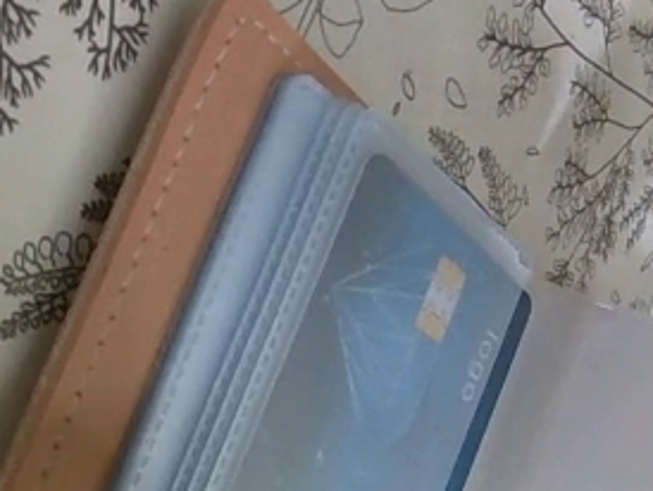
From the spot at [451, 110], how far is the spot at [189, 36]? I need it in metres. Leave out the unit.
0.06

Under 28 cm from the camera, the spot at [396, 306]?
yes

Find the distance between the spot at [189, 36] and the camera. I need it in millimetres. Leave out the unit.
105

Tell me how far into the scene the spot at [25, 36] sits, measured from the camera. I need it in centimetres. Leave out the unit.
9

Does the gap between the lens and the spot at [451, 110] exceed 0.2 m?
no

